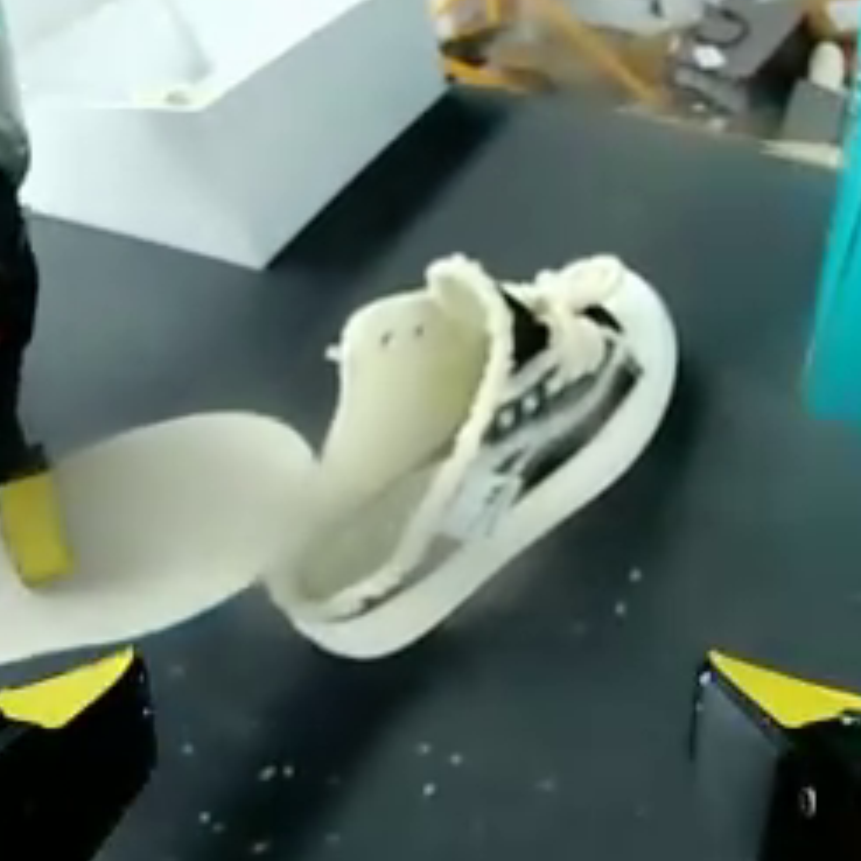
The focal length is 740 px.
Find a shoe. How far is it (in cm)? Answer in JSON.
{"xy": [498, 404], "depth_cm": 29.6}
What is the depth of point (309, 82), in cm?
51.2
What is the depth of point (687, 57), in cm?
158.5
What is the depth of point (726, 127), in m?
1.631
